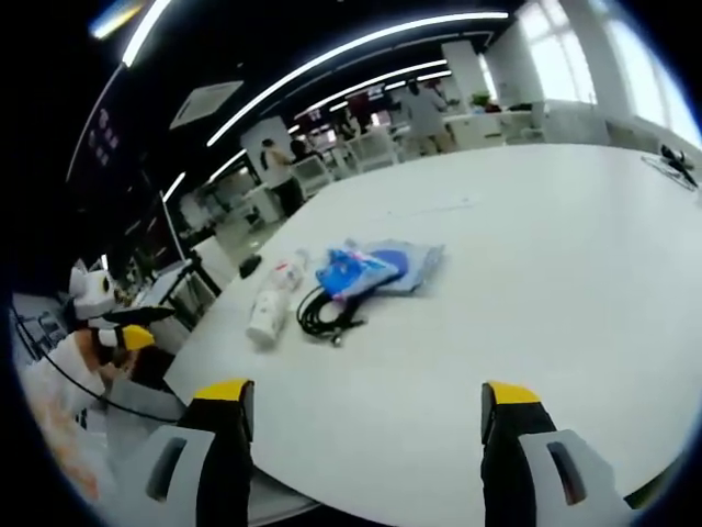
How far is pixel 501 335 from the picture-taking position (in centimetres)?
22.6

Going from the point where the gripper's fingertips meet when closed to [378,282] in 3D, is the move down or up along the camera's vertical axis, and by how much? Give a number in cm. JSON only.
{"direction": "up", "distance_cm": 4.3}

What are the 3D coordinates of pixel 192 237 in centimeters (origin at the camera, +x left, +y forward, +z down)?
(372.5, 403.3, -80.9)

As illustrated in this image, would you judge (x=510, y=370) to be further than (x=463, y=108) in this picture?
No

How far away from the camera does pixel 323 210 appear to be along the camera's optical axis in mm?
863

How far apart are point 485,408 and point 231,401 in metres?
0.110

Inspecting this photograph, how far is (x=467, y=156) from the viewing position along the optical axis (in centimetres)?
80.2

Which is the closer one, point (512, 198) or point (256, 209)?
point (512, 198)

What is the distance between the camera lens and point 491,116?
7.240ft

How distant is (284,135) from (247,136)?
84.1cm

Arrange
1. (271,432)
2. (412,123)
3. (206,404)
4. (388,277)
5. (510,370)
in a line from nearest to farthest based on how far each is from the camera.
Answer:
(206,404)
(510,370)
(271,432)
(388,277)
(412,123)

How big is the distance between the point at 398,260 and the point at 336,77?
532.0cm

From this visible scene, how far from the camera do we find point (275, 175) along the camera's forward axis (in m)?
2.974

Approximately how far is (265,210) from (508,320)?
4.437 meters

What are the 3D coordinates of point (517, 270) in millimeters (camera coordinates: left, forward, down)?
(-226, 285, -6)

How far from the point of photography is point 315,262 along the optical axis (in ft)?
1.754

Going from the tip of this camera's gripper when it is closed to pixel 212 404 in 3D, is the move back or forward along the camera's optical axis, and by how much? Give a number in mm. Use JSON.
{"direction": "back", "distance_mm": 55}

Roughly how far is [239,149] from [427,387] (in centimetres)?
537.8

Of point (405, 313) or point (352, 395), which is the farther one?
point (405, 313)

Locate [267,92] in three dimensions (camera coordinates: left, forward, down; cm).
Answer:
(177.2, 303.5, -336.9)

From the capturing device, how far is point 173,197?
3.628 meters

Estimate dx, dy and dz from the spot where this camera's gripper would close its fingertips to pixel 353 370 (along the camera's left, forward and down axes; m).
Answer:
(0.022, 0.144, 0.064)

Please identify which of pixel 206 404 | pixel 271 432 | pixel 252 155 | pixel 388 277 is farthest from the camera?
pixel 252 155

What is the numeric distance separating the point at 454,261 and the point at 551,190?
0.364 m

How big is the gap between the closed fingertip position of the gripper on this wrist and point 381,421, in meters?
0.126

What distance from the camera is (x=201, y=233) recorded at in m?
4.159

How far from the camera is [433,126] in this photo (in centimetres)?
225.1
